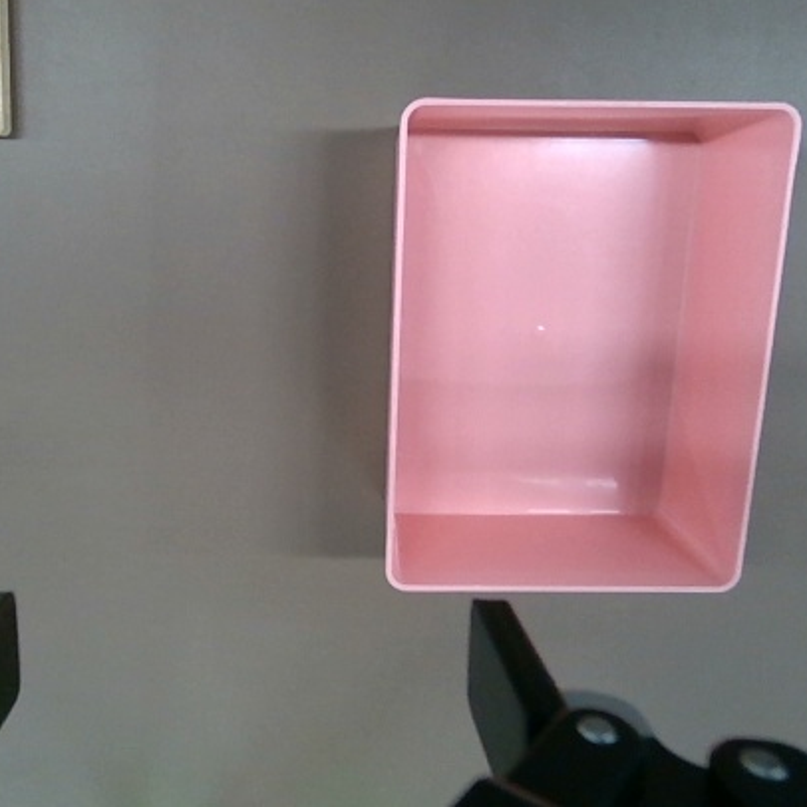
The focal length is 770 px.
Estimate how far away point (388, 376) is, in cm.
59.1
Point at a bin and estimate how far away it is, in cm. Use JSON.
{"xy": [575, 330], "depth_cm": 58.3}
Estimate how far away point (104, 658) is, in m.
0.64
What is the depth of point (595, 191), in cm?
56.2
